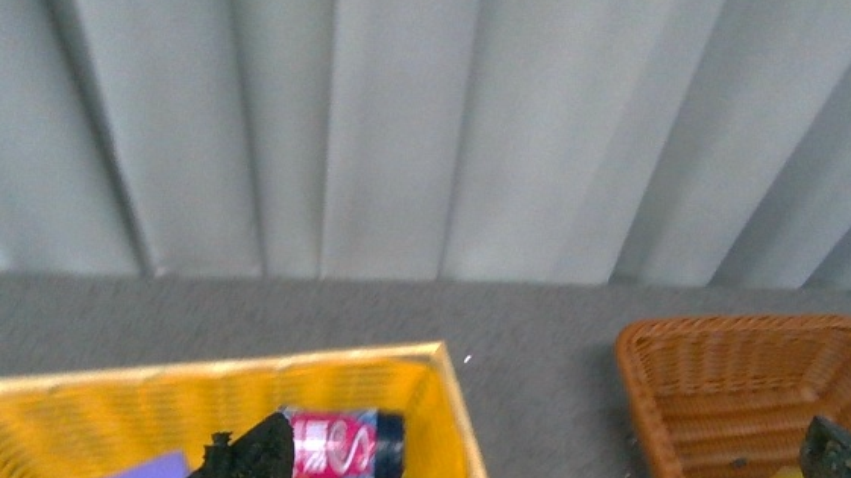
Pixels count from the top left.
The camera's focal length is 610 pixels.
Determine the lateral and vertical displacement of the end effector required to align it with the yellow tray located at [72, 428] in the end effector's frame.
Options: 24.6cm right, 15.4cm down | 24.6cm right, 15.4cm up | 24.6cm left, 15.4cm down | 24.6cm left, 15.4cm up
24.6cm left, 15.4cm down
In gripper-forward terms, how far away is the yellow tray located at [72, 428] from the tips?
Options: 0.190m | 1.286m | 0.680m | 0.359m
0.190m
